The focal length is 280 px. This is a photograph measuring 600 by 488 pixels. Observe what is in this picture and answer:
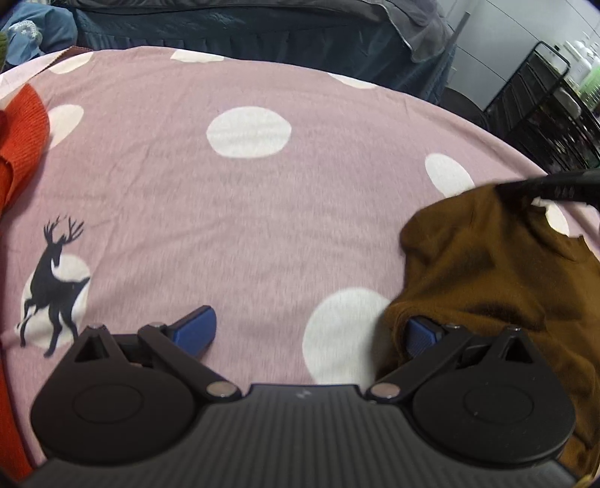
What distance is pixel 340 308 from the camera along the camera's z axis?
173 millimetres

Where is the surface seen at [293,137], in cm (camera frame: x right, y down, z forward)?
(-0.8, -9.3, 22.7)

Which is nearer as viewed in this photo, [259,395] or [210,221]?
[259,395]

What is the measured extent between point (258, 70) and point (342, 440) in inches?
13.14

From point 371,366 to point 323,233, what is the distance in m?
0.095

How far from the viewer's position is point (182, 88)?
0.757ft

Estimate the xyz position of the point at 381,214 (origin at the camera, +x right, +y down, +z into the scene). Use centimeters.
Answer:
(6.2, -2.4, 21.2)

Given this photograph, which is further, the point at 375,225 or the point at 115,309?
the point at 375,225

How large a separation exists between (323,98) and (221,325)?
243mm

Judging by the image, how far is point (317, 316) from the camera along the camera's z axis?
16.8 centimetres

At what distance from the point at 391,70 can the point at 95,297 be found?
733 millimetres

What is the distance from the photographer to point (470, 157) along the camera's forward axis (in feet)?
0.932

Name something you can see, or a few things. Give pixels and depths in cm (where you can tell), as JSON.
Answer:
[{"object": "brown knit garment", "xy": [488, 270]}, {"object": "orange-red knit garment", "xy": [21, 150]}, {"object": "pink bedsheet", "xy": [263, 210], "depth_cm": 18.9}]

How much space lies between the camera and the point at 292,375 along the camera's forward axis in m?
0.149

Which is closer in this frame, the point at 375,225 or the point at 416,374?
the point at 416,374

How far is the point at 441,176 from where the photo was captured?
0.252 meters

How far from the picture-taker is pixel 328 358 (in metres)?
0.158

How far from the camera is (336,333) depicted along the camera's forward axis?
16.6cm
